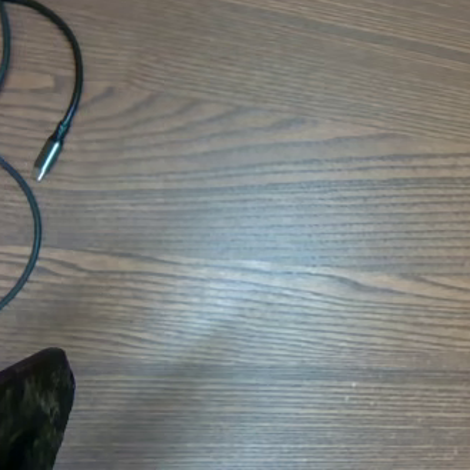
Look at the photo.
how far is the small plug located at x=49, y=156 away from the gripper tips
A: 6 in
B: 11 in
C: 1 in
D: 3 in
=> B: 11 in
